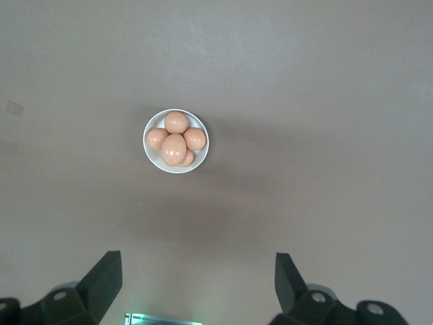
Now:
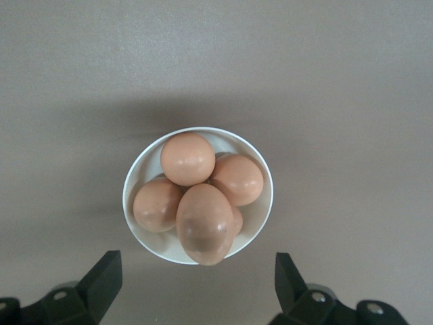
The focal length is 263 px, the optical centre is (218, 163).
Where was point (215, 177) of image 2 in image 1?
[185, 134]
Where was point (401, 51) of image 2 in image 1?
[294, 104]
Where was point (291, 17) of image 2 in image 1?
[241, 75]
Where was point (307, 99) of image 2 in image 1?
[241, 114]
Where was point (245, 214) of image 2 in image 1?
[195, 157]
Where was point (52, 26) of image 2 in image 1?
[138, 54]
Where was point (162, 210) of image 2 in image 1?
[158, 140]
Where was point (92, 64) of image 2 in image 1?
[149, 72]
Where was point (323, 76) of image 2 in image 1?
[252, 105]
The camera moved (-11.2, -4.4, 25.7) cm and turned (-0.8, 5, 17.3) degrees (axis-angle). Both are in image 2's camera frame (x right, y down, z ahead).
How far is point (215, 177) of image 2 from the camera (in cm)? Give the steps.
In image 1: (185, 134)
Lens distortion: small
Without the rotation = (185, 134) rotated by (0.8, -5, -17.3) degrees = (154, 145)
Disparity in x = 154 - 215 = -61 px
Pixels from centre = 154 - 218 = -64 px
Depth = (focal length * move right - pixels from centre * move ahead) / disparity = (263 * (-11.2) - (-64) * 25.7) / (-61) = (-2945.6 - (-1644.8)) / (-61) = -1300.8 / (-61) = 21.3 cm
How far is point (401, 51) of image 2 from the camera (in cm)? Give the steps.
In image 1: (294, 104)
Lens distortion: small
Without the rotation = (294, 104) rotated by (0.8, -5, -17.3) degrees = (249, 85)
Disparity in x = 249 - 401 = -152 px
Pixels from centre = 249 - 218 = 31 px
Depth = (focal length * move right - pixels from centre * move ahead) / disparity = (263 * (-11.2) - 31 * 25.7) / (-152) = (-2945.6 - 796.7) / (-152) = -3742.3 / (-152) = 24.6 cm
